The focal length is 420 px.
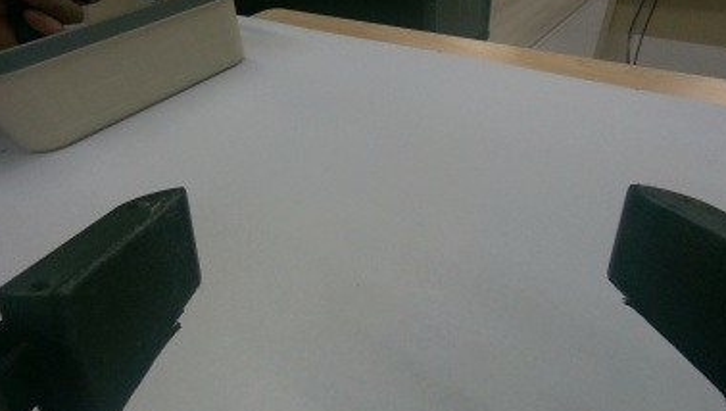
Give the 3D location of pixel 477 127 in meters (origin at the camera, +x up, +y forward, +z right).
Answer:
(0.065, 0.345, 0.095)

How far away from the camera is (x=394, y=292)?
22.7 centimetres

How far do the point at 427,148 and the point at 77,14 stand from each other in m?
0.356

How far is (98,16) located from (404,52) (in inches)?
15.04

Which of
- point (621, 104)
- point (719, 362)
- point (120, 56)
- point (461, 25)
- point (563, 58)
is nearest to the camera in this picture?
point (719, 362)

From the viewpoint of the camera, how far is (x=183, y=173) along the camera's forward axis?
0.338m

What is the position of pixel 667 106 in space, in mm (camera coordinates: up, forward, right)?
(83, 340, 254)

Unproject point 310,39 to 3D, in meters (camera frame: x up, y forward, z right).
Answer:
(0.217, 0.548, -0.069)

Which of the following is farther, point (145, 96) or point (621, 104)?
point (145, 96)

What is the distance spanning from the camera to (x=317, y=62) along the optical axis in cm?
48.5

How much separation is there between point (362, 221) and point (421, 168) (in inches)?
2.72

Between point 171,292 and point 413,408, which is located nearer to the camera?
point 171,292

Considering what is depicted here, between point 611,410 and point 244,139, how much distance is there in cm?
32.1

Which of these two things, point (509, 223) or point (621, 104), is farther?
point (621, 104)

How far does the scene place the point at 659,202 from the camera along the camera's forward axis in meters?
0.075

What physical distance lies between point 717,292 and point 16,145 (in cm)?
51.9

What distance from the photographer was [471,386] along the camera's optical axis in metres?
0.184

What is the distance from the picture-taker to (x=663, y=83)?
0.408 metres

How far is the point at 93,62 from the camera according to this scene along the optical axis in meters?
0.374

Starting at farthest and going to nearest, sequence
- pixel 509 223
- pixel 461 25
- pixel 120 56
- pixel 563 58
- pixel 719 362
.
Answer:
1. pixel 461 25
2. pixel 563 58
3. pixel 120 56
4. pixel 509 223
5. pixel 719 362

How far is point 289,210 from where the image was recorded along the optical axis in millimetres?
290

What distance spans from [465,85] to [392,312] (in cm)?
26.8

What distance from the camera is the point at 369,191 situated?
0.973ft
